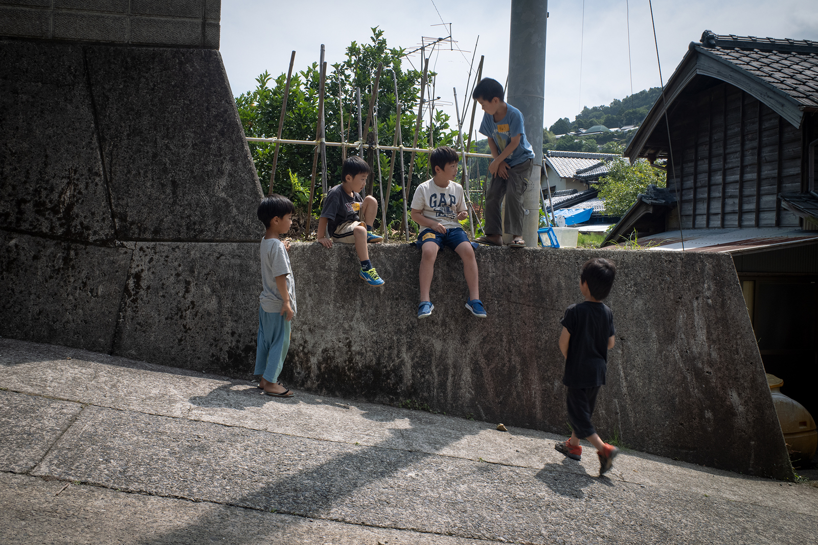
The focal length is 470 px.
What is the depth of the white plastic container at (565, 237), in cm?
485.2
